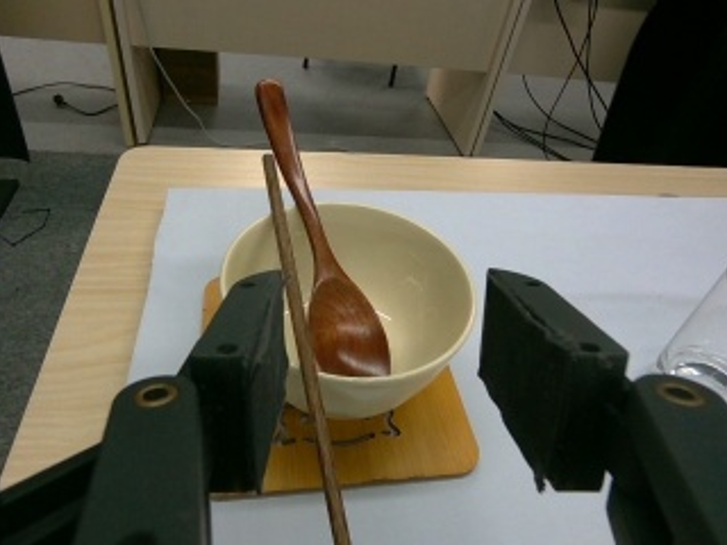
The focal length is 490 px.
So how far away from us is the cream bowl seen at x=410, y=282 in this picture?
28.3 cm
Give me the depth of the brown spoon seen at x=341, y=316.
24.8 cm
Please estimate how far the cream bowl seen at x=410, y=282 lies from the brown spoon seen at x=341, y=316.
5.4 cm
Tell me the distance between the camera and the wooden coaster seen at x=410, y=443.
24.8 cm
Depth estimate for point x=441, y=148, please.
193.5 cm
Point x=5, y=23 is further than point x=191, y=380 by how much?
126.9 cm
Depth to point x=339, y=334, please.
24.3 cm
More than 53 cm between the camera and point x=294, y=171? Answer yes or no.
No
